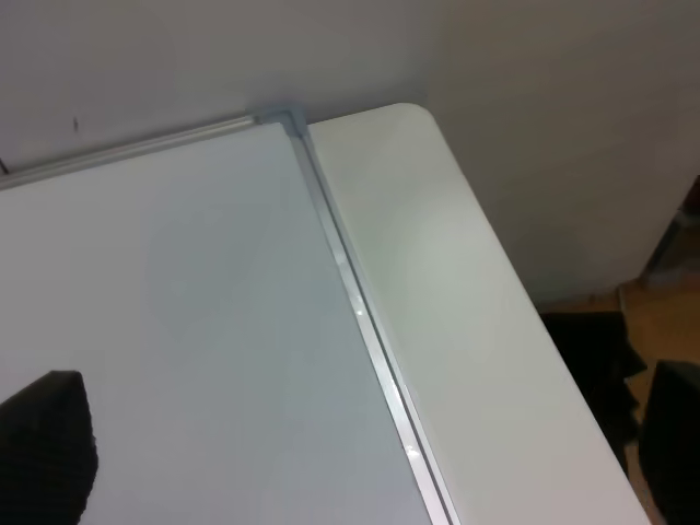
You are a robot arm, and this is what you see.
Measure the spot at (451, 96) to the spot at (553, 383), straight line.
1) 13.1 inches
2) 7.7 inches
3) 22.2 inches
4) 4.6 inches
1
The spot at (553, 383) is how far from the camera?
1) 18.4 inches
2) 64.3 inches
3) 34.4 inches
1
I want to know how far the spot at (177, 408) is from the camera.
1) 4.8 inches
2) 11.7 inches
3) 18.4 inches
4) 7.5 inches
3
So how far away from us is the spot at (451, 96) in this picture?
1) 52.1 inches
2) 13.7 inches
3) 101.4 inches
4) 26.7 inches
4
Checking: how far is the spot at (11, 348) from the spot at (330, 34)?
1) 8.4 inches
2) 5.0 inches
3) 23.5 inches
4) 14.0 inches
4
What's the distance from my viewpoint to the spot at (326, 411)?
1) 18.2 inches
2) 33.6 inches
1
